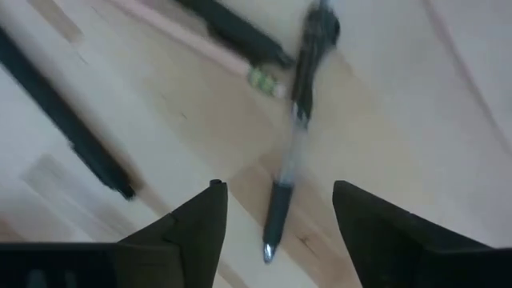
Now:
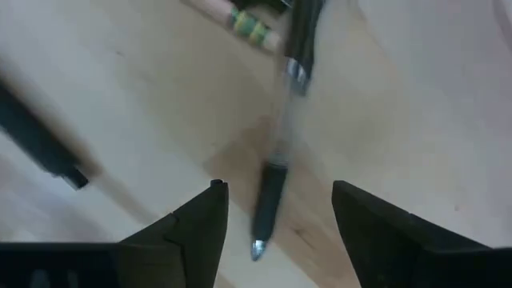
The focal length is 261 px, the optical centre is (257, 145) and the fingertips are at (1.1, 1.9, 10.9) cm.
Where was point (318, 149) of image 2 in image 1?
[319, 171]
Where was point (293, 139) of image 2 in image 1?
[298, 164]
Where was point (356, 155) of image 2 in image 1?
[351, 177]
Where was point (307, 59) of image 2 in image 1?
[307, 102]
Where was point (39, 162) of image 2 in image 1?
[97, 175]
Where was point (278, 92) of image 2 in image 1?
[286, 128]
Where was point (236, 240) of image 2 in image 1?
[251, 247]
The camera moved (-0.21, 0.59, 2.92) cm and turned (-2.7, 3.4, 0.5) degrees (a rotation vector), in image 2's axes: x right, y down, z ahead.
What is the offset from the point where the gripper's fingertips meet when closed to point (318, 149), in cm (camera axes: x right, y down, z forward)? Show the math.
Same point in image 1: (319, 171)
Lens distortion: small
Without the rotation = (319, 171) rotated by (2.7, -3.4, -0.5) degrees = (303, 158)
Parallax in x = 303 - 318 = -15 px
Pixels from centre = 303 - 257 = 46 px
Depth = (focal length · move right - pixels from centre · move ahead) / parallax = (261 · (-0.21) - 46 · 2.92) / (-15) = (-54.81 - 134.32) / (-15) = -189.13 / (-15) = 12.6 cm
Right of the camera = (x - centre x) · depth / focal length = (318 - 257) · 12.6 / 261 = 2.9 cm
Down from the camera = (y - centre y) · depth / focal length = (149 - 145) · 12.6 / 261 = 0.2 cm
From the fingertips = (right, down, depth) - fingertips = (2.9, 0.2, 12.6) - (1.1, 1.9, 10.9) = (1.8, -1.7, 1.7) cm
If I closed now, would that point be between the fingertips? no
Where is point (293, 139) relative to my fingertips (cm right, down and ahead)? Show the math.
Same point in image 1: (298, 164)
Lens distortion: small, but the shift is too small to rely on once the turn is undone
Estimated depth ≈ 11.5 cm
Right of the camera = (x - centre x) · depth / focal length = (293 - 257) · 11.5 / 261 = 1.6 cm
Down from the camera = (y - centre y) · depth / focal length = (139 - 145) · 11.5 / 261 = -0.3 cm
From the fingertips = (right, down, depth) - fingertips = (1.6, -0.3, 11.5) - (1.1, 1.9, 10.9) = (0.5, -2.2, 0.6) cm
If I closed now, would that point be between the fingertips? maybe
